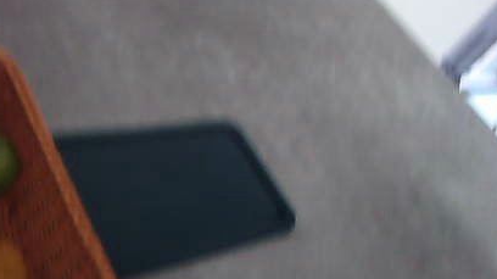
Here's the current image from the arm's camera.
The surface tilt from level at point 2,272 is 24 degrees.
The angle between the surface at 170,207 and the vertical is 90 degrees.
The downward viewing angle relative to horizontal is 37 degrees.
